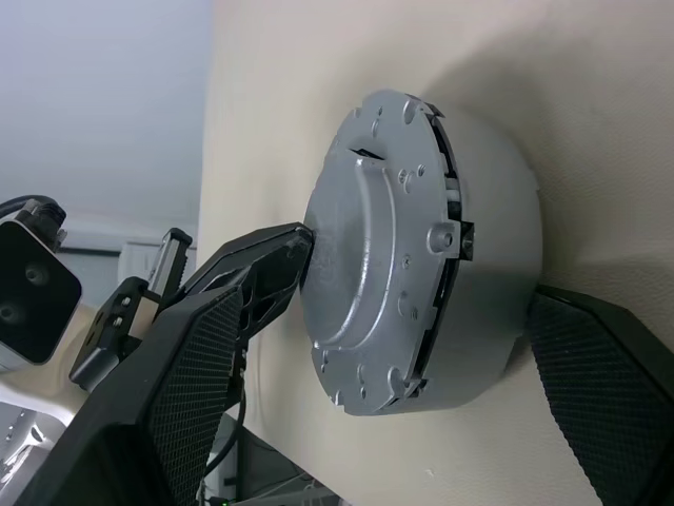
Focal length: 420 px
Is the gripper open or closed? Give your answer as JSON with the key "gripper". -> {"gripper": "open"}
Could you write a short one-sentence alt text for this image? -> A round silver-grey device sits on a pale surface between the black jaws of a gripper.
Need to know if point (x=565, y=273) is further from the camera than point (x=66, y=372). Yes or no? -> No.
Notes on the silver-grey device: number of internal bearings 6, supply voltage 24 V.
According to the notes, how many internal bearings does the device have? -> 6 internal bearings
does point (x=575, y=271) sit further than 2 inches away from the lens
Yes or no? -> Yes.
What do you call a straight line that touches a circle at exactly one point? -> A tangent
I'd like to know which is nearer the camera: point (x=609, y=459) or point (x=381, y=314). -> Point (x=609, y=459).
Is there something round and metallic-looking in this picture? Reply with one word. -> Yes
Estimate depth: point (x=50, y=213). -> 6.7 inches.
